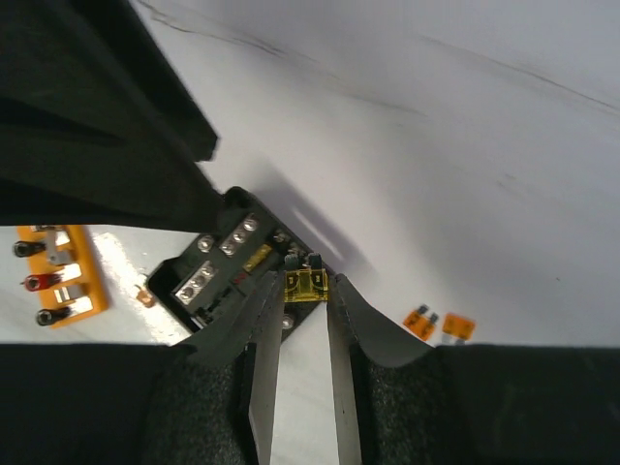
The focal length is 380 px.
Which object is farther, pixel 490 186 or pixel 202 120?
pixel 490 186

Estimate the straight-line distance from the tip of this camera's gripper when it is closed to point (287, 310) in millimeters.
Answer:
91

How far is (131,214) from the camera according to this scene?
102 millimetres

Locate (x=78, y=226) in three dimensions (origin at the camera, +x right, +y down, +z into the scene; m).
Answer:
(-0.161, -0.006, 0.260)

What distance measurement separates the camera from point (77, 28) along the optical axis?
0.260 feet

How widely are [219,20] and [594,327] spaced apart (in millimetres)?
322

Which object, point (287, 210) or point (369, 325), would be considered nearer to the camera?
point (369, 325)

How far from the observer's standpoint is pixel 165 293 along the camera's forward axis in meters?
0.23

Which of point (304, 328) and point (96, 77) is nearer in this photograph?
point (96, 77)

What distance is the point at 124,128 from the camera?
9.0cm

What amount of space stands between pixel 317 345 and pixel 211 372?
0.22 meters

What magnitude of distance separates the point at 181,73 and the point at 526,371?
28.3 cm

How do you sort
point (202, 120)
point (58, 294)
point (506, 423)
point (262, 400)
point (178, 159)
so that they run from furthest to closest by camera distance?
point (58, 294)
point (202, 120)
point (178, 159)
point (262, 400)
point (506, 423)

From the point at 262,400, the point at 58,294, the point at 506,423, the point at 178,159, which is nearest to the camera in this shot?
the point at 506,423

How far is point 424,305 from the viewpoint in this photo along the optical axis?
0.25m

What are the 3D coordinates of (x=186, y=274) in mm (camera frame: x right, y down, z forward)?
(-79, 25, 237)

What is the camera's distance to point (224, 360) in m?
0.07

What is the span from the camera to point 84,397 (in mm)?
31

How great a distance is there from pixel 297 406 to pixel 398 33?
258mm

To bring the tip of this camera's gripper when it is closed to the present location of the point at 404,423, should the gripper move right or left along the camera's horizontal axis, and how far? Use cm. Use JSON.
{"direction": "right", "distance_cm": 1.7}

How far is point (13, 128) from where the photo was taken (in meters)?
0.09

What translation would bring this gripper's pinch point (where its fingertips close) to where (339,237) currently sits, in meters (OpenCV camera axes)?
(0.023, -0.016, 0.104)

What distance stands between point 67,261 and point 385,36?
258 mm

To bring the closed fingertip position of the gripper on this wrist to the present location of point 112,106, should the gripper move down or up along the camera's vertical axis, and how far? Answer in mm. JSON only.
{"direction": "up", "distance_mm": 48}

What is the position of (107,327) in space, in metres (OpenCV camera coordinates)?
(-0.143, 0.064, 0.262)

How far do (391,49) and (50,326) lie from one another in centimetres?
30.0

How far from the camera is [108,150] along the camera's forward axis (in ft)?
0.30
